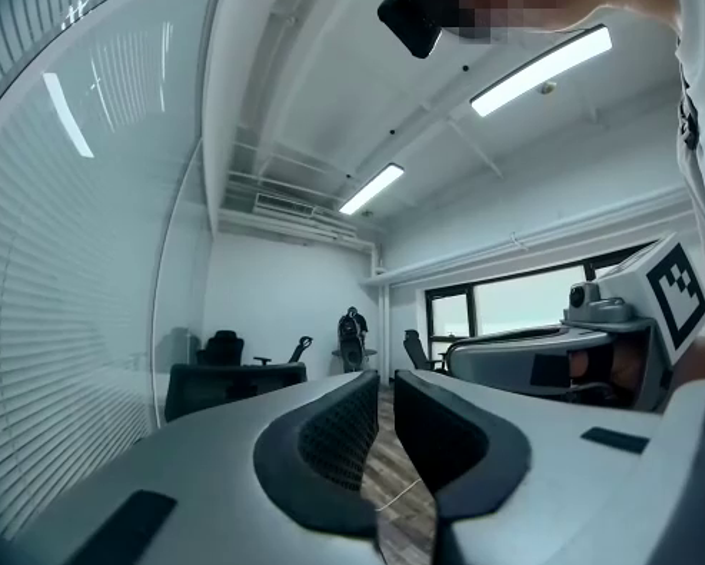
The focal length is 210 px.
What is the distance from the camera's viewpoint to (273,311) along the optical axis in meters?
3.782

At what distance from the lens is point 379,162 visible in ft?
9.511

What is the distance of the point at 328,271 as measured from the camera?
445.2 centimetres

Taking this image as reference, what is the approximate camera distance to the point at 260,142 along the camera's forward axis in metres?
2.636

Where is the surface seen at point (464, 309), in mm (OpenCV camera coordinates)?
(1962, 511, 3500)

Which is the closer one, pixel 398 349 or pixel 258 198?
pixel 258 198

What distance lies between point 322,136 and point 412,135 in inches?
49.76

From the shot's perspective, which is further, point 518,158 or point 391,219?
point 391,219

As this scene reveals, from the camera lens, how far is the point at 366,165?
311.1cm

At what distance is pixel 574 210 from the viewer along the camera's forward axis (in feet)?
5.706

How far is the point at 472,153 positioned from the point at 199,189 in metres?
3.434

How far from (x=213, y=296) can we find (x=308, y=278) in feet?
5.602

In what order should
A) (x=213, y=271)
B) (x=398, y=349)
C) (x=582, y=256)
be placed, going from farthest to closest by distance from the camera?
(x=398, y=349), (x=213, y=271), (x=582, y=256)

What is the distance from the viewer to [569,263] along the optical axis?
83.25 inches

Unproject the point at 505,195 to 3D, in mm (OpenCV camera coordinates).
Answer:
(2228, -1279, 2530)

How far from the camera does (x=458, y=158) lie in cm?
266.1

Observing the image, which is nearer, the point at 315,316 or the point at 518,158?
the point at 518,158

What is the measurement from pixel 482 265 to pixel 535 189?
1427mm

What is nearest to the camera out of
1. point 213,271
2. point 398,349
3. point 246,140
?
point 246,140

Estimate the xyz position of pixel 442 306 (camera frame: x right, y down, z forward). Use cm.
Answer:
(170.9, 48.7, 388.6)

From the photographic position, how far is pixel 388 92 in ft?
6.452

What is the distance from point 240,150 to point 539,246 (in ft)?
15.166

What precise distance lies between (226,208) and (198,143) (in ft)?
8.087
